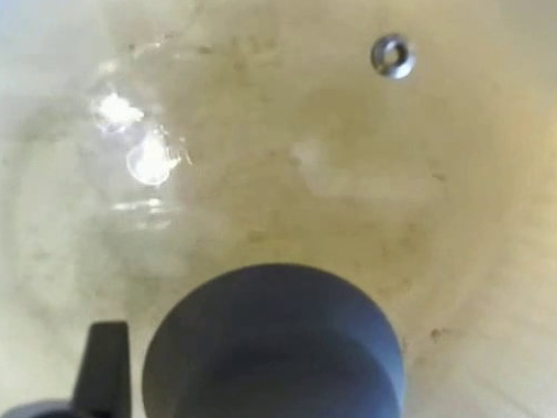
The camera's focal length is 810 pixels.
**Question:** Estimate the camera's range to the surface at (x=307, y=11).
**Answer:** 263 mm

**Question:** Estimate the true distance between the surface at (x=237, y=276) and the surface at (x=426, y=154).
**Answer:** 115 mm

**Question:** Length of the straight line joining the surface at (x=307, y=11) and the surface at (x=310, y=372)?
**Answer:** 134 mm

**Question:** Say how far the surface at (x=43, y=317) is from the surface at (x=107, y=216).
**Answer:** 45 mm

**Question:** Range to the surface at (x=162, y=361)?
**Answer:** 182 mm

**Question:** Find the depth of the surface at (x=310, y=372).
**Answer:** 171 mm

